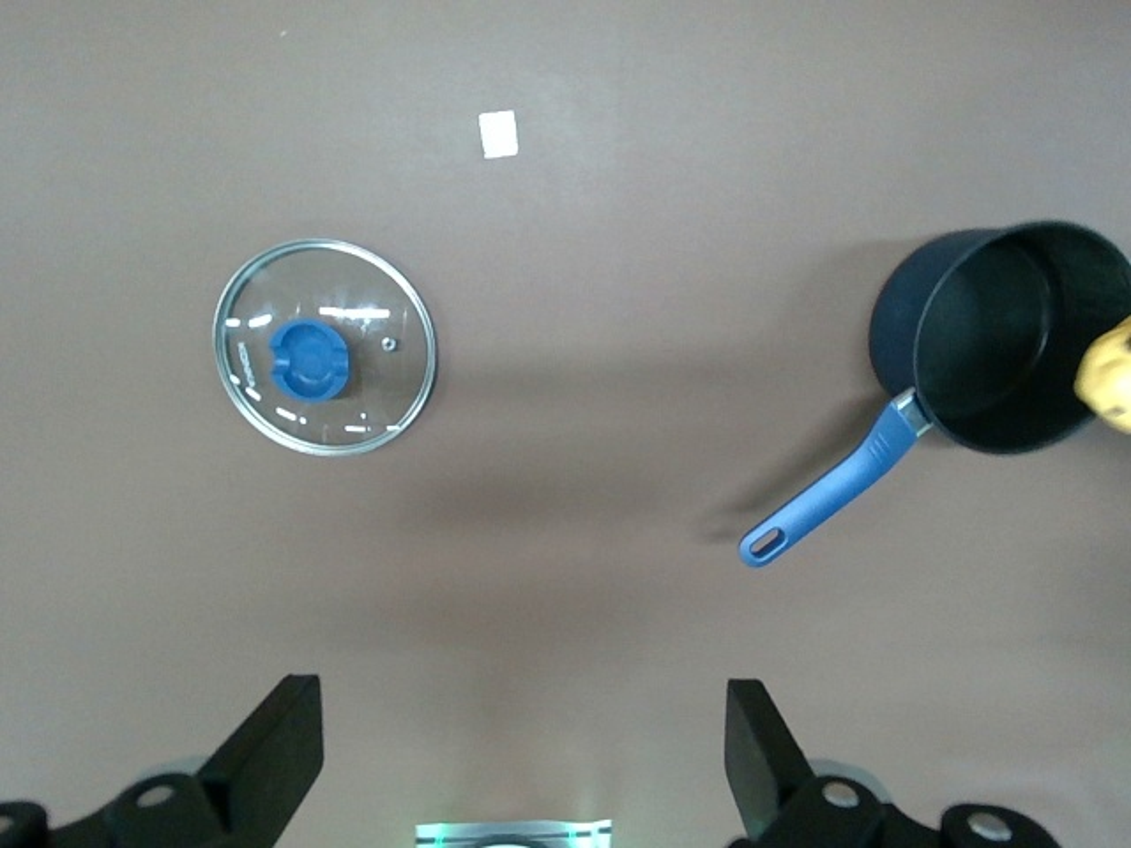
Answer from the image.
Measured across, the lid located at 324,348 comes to 17.0 cm.
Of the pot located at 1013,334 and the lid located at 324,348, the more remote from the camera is the pot.
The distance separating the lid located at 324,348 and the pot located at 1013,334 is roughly 55.2 cm.
